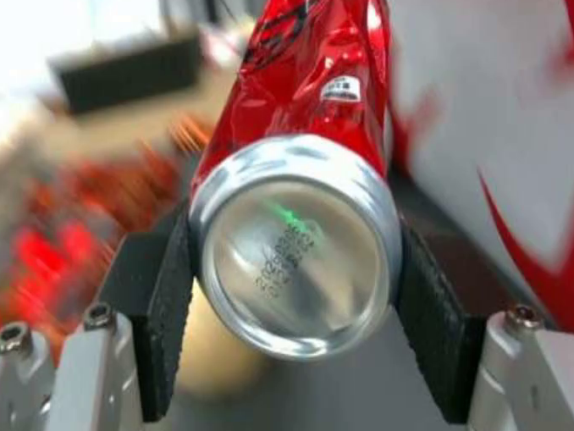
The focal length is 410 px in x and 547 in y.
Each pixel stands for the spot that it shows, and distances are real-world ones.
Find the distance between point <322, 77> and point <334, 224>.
Best guess: 4.4 cm.
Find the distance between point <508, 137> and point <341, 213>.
Best guess: 18.2 cm.
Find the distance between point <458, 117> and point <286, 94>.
Best guess: 19.3 cm.
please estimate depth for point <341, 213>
Its depth is about 10.7 cm.
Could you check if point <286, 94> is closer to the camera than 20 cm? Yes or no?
yes
